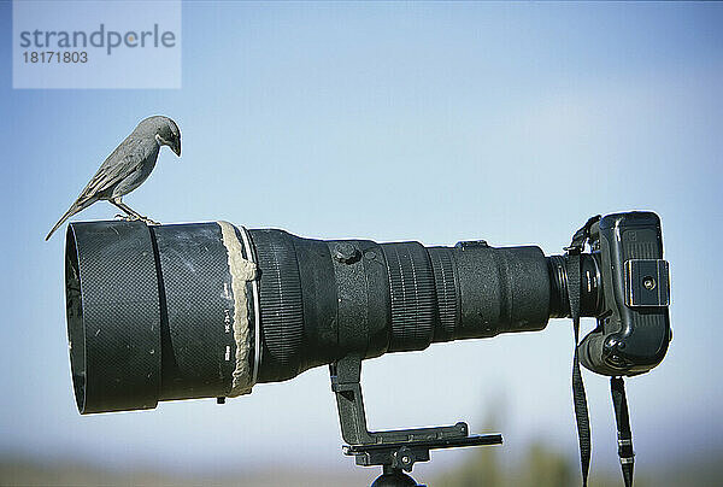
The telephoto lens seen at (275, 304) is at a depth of 1.29m.
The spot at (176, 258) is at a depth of 1.28m.
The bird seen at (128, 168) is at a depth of 1.47m.
